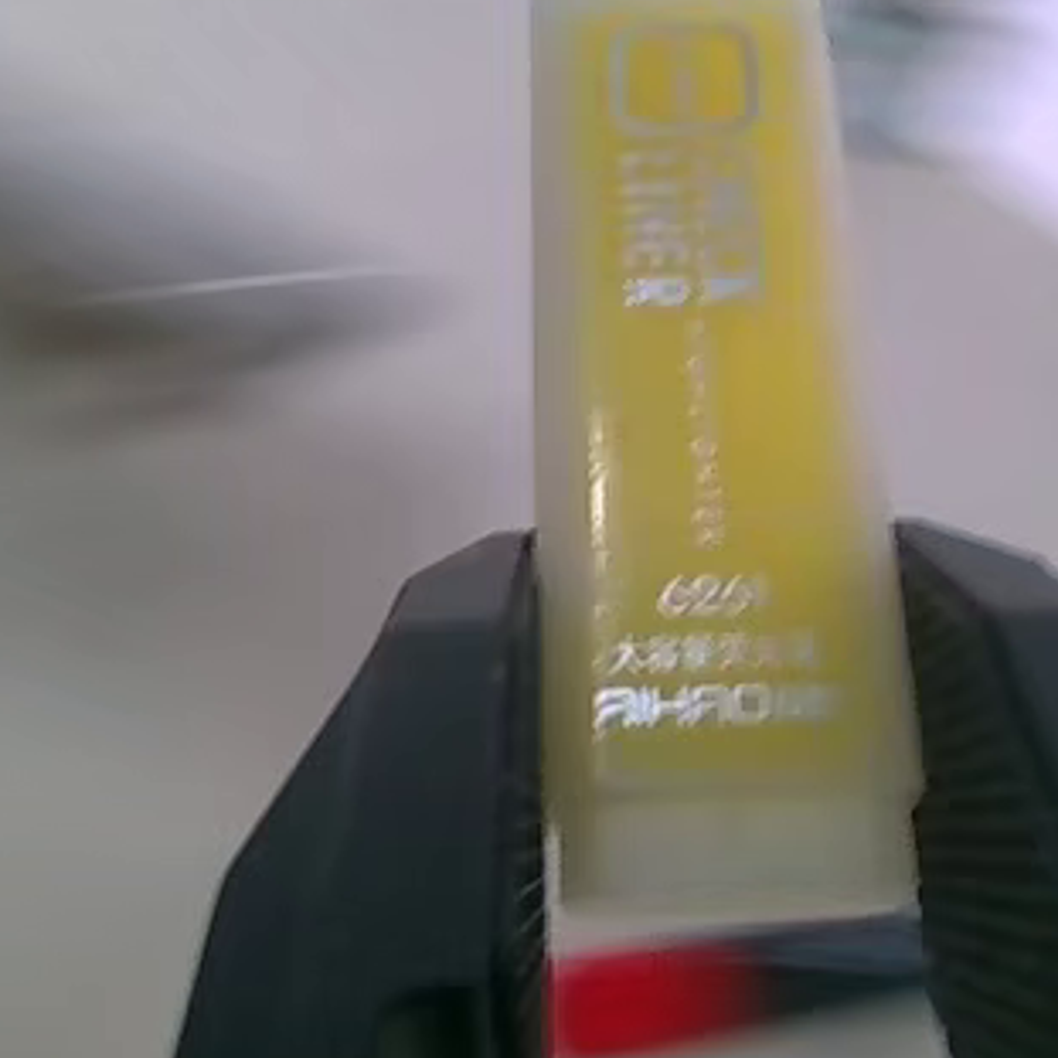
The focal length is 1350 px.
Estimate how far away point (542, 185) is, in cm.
10.3
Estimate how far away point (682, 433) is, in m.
0.092
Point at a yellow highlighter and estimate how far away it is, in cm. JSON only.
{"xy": [716, 331], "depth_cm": 9.5}
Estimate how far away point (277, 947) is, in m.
0.062
